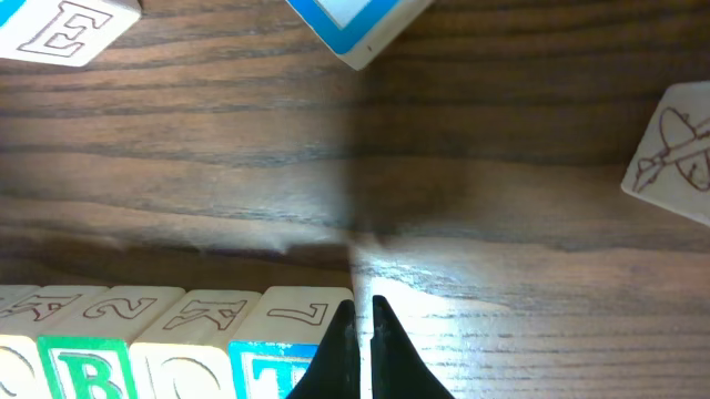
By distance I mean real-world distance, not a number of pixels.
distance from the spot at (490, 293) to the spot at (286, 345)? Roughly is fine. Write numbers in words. six centimetres
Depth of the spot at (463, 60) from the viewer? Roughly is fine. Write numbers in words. ten centimetres
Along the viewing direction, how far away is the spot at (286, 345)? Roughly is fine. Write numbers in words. nine centimetres
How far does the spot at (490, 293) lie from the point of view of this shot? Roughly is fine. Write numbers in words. eleven centimetres
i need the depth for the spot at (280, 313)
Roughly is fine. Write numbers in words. eleven centimetres
